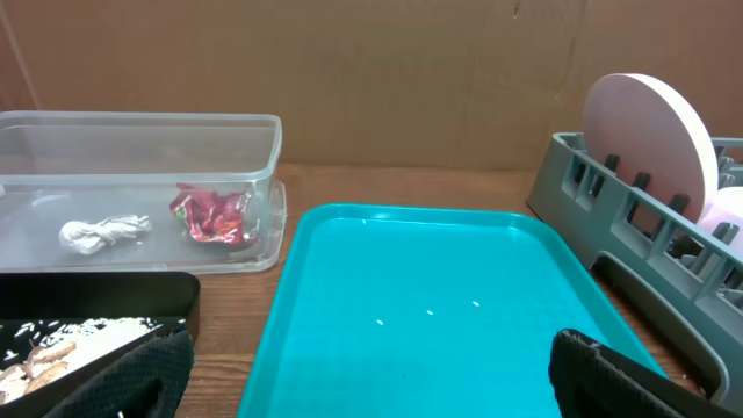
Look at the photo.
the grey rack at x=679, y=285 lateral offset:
0.26m right
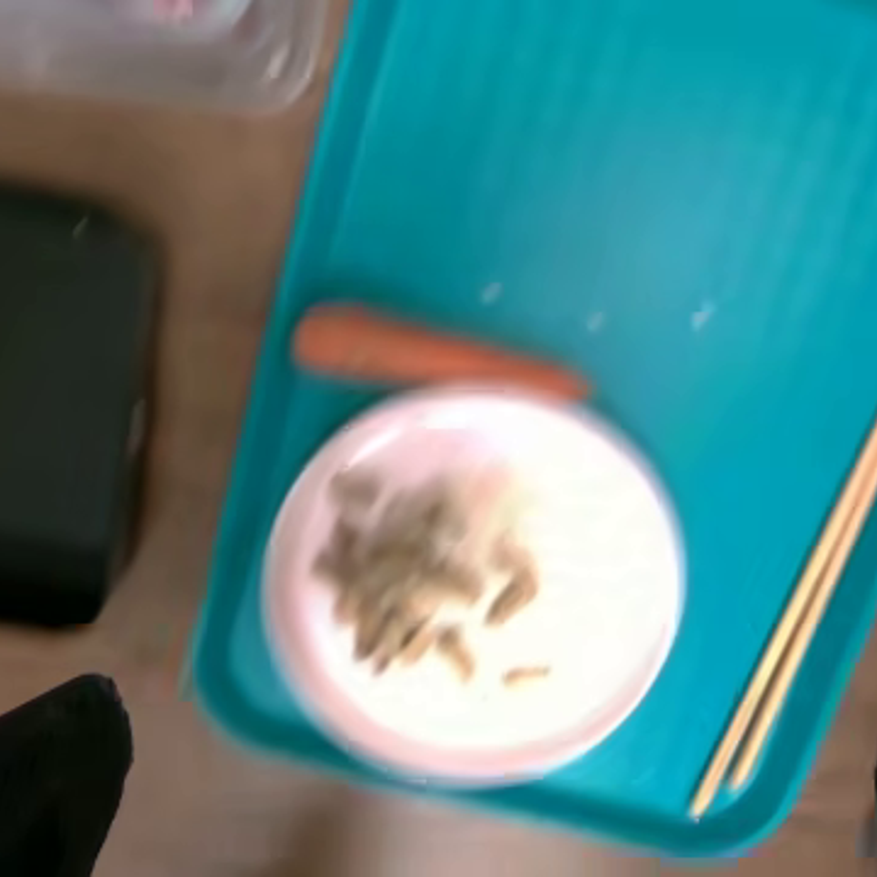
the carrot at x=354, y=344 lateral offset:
0.06m left
